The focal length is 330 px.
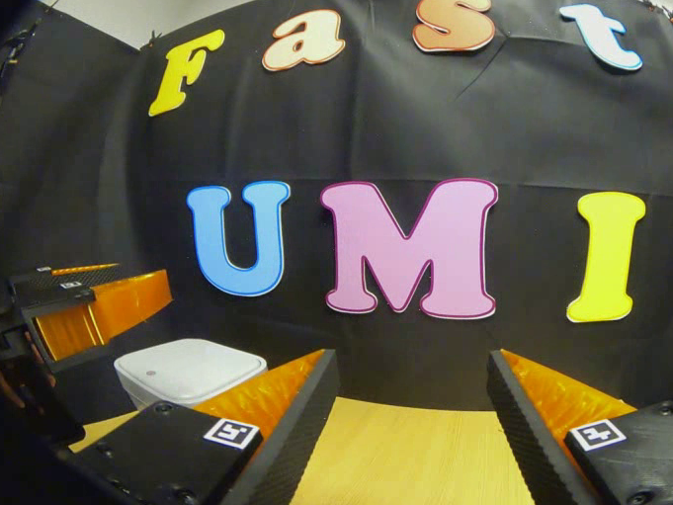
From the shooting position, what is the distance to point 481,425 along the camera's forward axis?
1.937 feet

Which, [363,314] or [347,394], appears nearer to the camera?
[363,314]

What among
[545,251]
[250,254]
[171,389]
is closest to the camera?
[171,389]

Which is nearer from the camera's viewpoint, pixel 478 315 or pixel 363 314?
pixel 478 315

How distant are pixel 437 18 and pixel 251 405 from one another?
891mm

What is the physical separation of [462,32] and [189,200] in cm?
83.3

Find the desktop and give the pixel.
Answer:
(409, 487)

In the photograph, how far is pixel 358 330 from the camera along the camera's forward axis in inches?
26.31

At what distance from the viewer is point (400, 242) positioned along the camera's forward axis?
59.3 cm

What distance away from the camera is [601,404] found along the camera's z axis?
67mm

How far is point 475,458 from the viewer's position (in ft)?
1.556

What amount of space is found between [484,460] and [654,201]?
71.9cm

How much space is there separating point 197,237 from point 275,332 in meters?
0.333

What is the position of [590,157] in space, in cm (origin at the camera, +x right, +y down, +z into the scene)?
(49.0, -20.9, 44.3)

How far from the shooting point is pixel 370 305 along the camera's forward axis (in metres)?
0.638

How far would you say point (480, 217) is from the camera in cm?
53.2

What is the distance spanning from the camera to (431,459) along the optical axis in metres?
0.501

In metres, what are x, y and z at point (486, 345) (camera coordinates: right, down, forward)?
(0.298, 0.225, 0.571)
